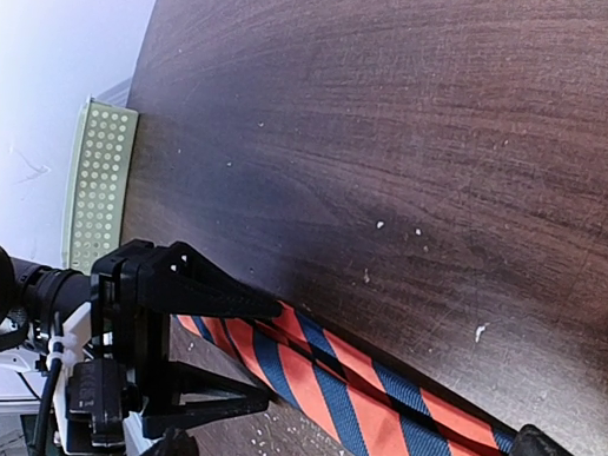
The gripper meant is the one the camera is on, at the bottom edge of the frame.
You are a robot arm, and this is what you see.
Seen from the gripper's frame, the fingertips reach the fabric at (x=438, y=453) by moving 0.03m right, 0.04m down and 0.03m forward.
